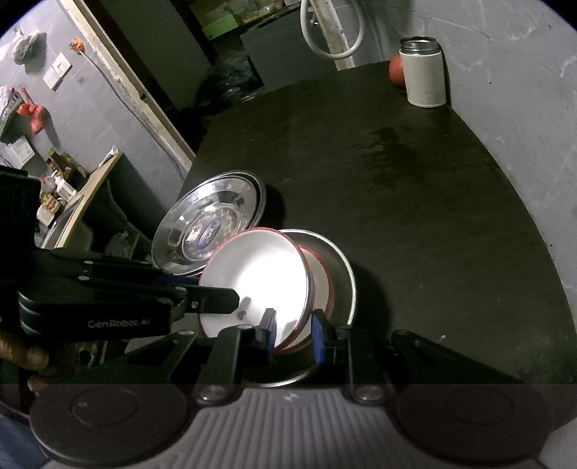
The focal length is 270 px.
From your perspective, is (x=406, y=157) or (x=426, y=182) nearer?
(x=426, y=182)

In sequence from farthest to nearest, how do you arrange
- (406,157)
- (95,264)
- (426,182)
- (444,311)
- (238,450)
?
(406,157) > (426,182) > (444,311) > (95,264) > (238,450)

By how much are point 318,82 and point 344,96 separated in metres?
0.12

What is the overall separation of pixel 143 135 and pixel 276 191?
88.6cm

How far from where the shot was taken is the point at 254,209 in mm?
289

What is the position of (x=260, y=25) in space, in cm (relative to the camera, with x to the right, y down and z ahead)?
(-14.1, -97.1, 84.4)

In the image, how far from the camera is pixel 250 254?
17.8 centimetres

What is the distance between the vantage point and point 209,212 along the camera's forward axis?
0.35m

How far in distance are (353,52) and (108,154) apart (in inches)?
40.87

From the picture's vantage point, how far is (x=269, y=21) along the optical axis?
835 mm

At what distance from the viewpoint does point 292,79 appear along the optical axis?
1.05 meters

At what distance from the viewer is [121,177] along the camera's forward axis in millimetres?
1038

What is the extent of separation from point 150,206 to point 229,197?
108.4 centimetres

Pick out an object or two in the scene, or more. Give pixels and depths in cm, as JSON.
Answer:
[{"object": "white flask", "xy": [424, 74], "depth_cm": 28.6}, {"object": "steel plate", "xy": [347, 276], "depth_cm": 16.5}]

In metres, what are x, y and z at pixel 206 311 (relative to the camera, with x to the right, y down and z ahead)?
(-0.056, 0.039, 0.163)

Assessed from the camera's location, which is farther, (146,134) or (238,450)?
(146,134)

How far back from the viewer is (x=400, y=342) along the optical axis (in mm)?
79

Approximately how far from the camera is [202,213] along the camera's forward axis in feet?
1.16
